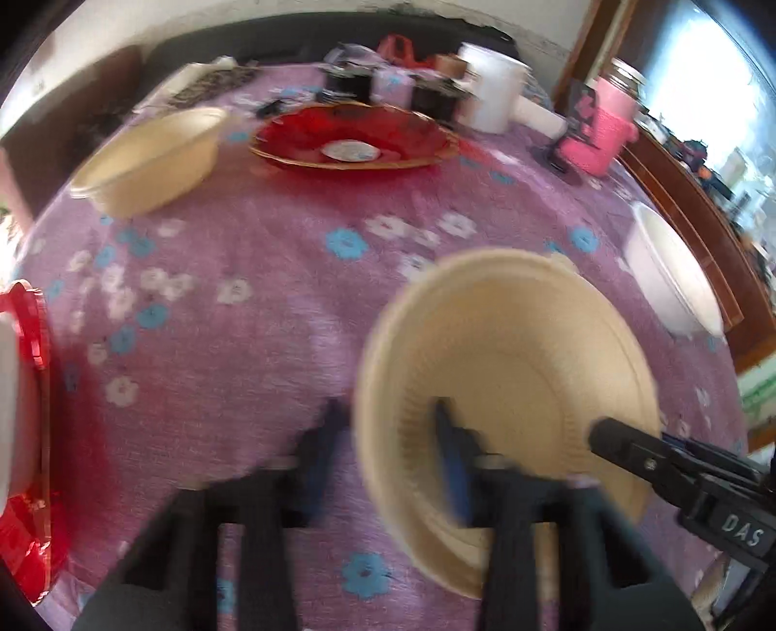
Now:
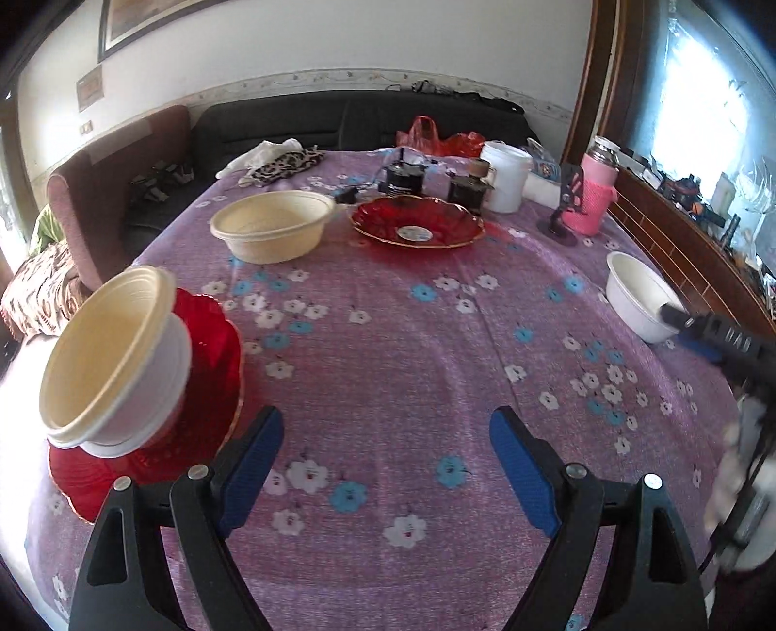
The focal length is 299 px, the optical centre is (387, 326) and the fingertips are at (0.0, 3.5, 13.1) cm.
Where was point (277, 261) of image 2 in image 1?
[146, 209]
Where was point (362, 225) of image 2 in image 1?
[267, 142]
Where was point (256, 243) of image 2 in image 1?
[116, 187]
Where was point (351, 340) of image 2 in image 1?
[216, 335]
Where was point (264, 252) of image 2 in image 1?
[122, 198]
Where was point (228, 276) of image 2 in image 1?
[95, 241]
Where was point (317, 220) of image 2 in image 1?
[194, 138]
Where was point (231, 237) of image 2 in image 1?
[96, 185]
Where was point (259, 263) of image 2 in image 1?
[126, 215]
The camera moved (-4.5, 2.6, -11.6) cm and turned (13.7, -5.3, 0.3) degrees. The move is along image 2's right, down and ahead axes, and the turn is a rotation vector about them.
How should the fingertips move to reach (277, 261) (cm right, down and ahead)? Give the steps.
Match in image 1: (146, 209)
Lens distortion: too large to triangulate
Estimated depth ≈ 29.7 cm
Right of the camera ≈ -11.7 cm
Down from the camera ≈ -7.0 cm
From the fingertips = (right, down, depth) - fingertips = (-11.7, -7.0, 29.7) - (0.0, 3.5, 13.1) = (-11.7, -10.5, 16.6) cm
Would closing now pinch that exact spot? no
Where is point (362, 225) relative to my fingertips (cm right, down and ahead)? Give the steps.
Match in image 1: (267, 142)
Lens distortion: too large to triangulate
Estimated depth ≈ 34.5 cm
Right of the camera ≈ -3.1 cm
Down from the camera ≈ -12.2 cm
From the fingertips = (right, down, depth) - fingertips = (-3.1, -12.2, 34.5) - (0.0, 3.5, 13.1) = (-3.1, -15.7, 21.4) cm
Would closing now pinch that exact spot? no
